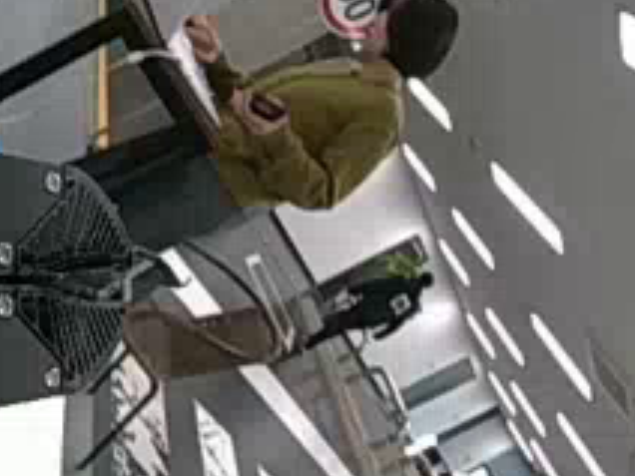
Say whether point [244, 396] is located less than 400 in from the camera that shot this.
Yep.
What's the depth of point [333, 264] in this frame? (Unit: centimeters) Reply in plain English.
In this image, the depth of point [333, 264] is roughly 957.9 cm.
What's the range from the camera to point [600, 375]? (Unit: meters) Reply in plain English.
In camera coordinates, point [600, 375] has a depth of 5.939 m.
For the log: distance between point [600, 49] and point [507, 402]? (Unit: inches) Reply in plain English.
In the real scene, point [600, 49] and point [507, 402] are separated by 241.2 in, point to point.
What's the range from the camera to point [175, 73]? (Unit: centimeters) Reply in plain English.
Point [175, 73] has a depth from the camera of 139.5 cm.
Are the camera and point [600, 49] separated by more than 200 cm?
Yep.
